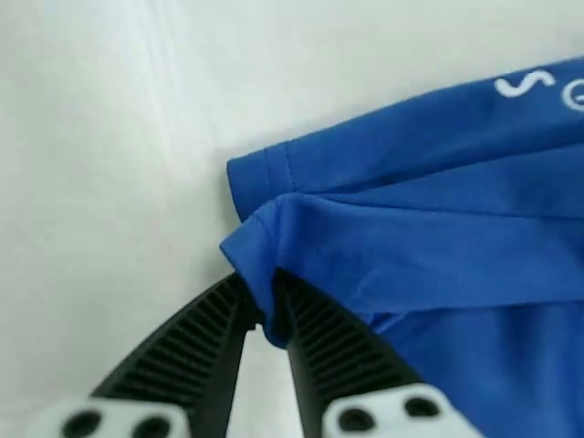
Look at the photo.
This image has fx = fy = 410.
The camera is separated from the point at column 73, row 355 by 15.2 centimetres.
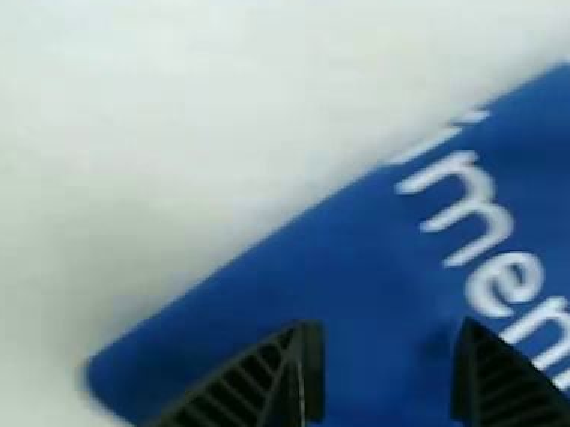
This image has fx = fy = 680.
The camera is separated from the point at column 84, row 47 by 12.6 centimetres.
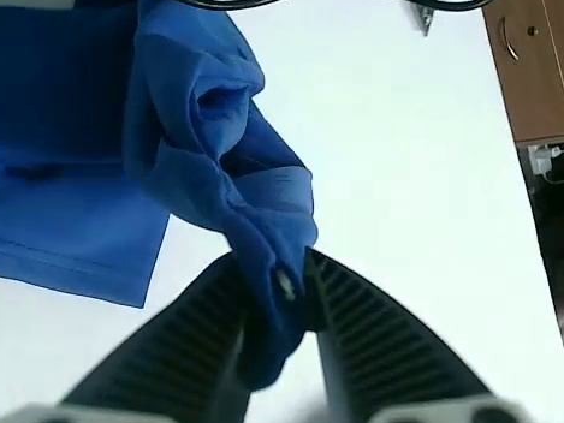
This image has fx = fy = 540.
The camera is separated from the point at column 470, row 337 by 44.4 centimetres.
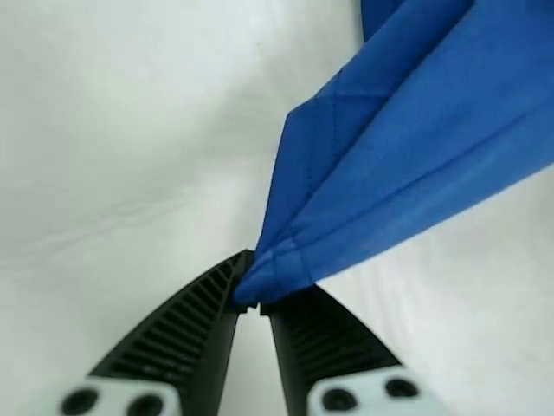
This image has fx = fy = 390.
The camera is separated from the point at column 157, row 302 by 21.0 centimetres.
